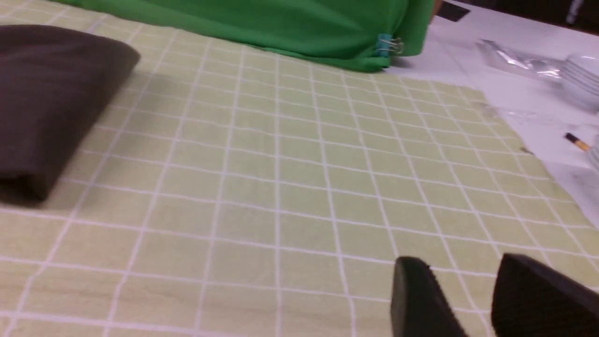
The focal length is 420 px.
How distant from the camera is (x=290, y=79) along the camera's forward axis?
0.556 metres

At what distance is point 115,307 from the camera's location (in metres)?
0.246

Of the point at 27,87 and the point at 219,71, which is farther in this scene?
the point at 219,71

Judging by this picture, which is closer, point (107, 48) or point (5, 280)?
point (5, 280)

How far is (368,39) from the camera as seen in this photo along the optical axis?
0.613 metres

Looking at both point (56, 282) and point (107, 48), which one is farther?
point (107, 48)

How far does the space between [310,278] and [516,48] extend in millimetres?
845

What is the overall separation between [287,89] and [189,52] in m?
0.141

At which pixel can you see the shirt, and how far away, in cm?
(52, 102), 34.4 cm

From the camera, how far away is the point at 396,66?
68.1cm

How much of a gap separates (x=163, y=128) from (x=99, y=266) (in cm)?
16.9

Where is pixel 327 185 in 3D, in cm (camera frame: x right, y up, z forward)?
(1.8, -0.9, 38.7)

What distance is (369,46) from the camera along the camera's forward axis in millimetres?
620

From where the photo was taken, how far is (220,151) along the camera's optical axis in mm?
393

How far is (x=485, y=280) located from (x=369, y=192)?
12.1cm

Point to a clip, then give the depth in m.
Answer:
(390, 44), 0.628 m

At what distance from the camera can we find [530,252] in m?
0.376

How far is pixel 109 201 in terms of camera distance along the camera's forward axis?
0.312 meters

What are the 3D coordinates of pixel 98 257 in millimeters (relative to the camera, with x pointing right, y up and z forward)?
(-133, -52, 270)
